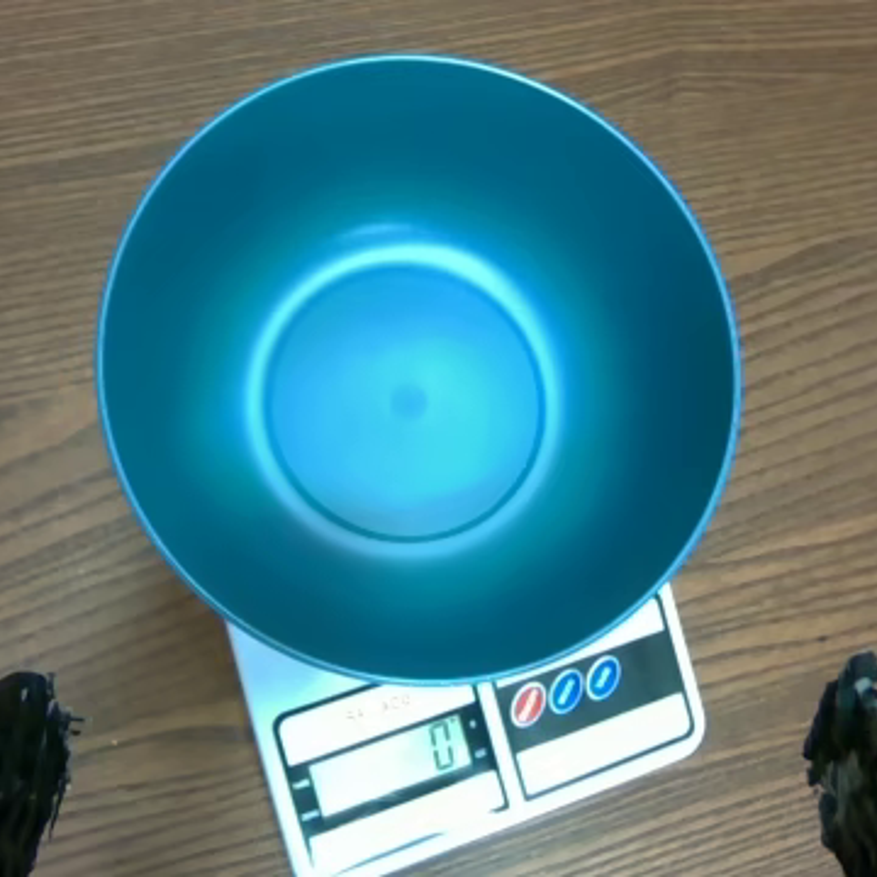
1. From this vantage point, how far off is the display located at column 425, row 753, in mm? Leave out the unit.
264
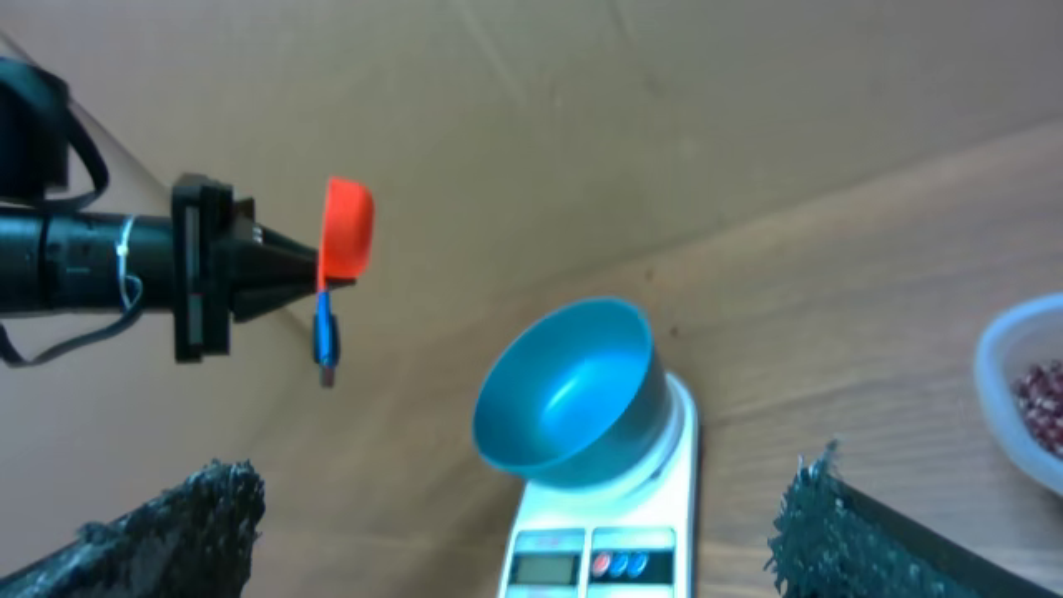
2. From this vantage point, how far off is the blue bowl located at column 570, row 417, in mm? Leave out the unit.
481
